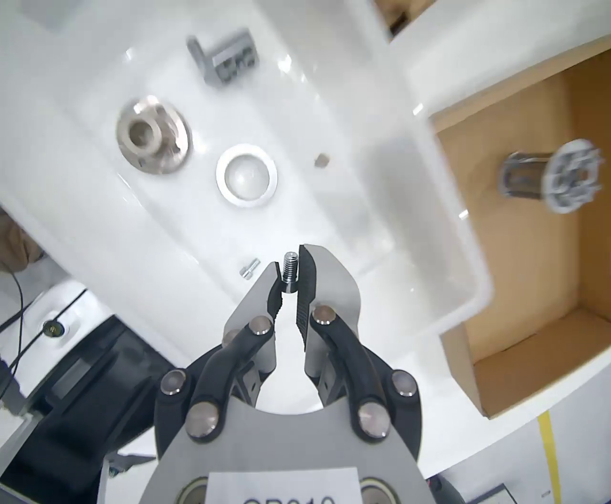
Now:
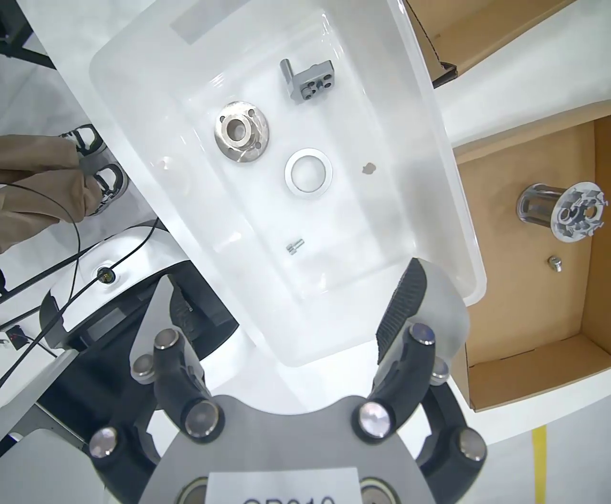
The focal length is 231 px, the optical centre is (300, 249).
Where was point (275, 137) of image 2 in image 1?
[198, 137]
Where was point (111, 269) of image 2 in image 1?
[57, 320]
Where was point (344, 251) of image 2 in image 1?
hidden
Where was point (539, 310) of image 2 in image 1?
[535, 292]
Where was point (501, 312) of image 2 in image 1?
[497, 301]
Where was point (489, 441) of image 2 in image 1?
[502, 436]
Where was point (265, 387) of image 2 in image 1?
hidden
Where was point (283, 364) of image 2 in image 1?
hidden
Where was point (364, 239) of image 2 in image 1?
[331, 246]
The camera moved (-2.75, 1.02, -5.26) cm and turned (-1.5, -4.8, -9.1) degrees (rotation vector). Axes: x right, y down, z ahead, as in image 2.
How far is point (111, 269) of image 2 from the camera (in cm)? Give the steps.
Same point in image 1: (57, 320)
Lens distortion: too large to triangulate
Depth: about 59.7 cm
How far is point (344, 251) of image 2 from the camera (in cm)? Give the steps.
Same point in image 1: hidden, so can't triangulate
Depth: about 29.3 cm
